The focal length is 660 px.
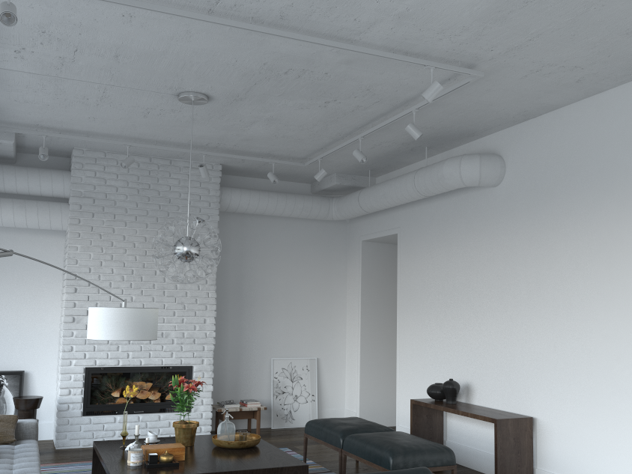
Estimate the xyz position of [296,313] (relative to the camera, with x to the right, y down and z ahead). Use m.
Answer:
(-0.26, 1.01, 8.79)

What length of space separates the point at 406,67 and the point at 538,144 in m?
1.71

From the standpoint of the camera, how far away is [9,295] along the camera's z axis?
746 cm

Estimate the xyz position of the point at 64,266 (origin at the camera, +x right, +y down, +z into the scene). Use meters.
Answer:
(-2.80, 0.33, 7.47)

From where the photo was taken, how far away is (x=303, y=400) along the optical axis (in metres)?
8.63

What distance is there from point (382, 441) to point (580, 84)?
3145mm

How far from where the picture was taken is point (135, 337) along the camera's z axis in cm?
409

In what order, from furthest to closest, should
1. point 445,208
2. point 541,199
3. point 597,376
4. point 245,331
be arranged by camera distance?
point 245,331
point 445,208
point 541,199
point 597,376

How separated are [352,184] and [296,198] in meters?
0.73

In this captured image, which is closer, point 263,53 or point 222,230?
point 263,53

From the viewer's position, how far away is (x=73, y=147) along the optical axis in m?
7.33

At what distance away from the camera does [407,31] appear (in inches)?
165

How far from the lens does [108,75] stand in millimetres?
5087

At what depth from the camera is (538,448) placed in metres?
5.55

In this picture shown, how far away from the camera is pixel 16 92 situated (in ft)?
18.2

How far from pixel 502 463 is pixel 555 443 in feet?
1.52

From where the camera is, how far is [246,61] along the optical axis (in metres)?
4.73

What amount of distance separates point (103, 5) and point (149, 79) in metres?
1.22

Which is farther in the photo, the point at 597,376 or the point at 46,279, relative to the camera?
the point at 46,279

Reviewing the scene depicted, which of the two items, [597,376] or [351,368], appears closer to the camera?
[597,376]

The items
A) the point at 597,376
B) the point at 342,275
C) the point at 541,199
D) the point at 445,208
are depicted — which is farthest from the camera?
the point at 342,275

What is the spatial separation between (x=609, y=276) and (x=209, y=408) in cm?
464

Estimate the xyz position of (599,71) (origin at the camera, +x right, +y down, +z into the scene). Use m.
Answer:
(2.04, -1.19, 4.75)
